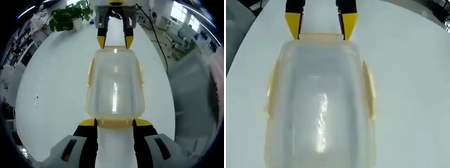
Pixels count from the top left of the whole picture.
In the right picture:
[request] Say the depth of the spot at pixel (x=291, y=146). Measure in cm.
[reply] Its depth is about 14.7 centimeters.
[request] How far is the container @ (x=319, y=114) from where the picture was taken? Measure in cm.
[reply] Its depth is about 17.9 centimeters.
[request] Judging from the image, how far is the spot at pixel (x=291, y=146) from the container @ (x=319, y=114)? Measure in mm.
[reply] Close to 57 millimeters.
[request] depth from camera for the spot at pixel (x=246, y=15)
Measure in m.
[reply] The spot at pixel (x=246, y=15) sits about 0.330 meters away.
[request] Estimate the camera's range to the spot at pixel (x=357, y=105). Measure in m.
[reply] I'd estimate 0.197 meters.
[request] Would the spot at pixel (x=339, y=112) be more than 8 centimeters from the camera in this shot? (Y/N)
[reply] Y
